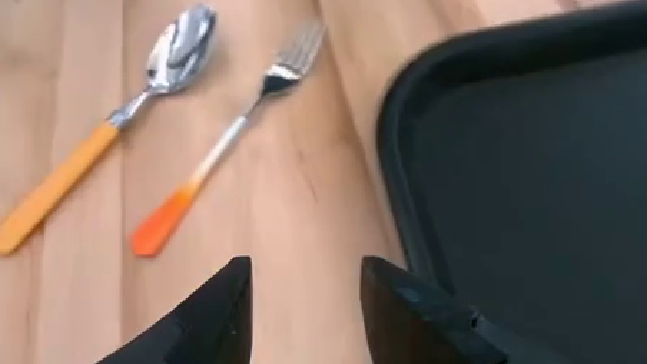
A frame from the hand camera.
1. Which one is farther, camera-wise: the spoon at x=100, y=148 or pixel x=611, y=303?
Between pixel x=611, y=303 and the spoon at x=100, y=148, the one that lies farther from the camera is the spoon at x=100, y=148.
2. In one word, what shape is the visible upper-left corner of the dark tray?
Rounded
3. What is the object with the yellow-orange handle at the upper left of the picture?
It is a spoon.
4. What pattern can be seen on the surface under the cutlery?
The surface has a light brown wood grain pattern.
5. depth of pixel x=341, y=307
Pixel x=341, y=307 has a depth from the camera of 212 mm.
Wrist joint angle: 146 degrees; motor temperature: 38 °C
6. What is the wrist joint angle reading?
The wrist joint angle is 146 degrees.
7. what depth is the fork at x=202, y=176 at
In camera coordinates, the fork at x=202, y=176 has a depth of 248 mm.
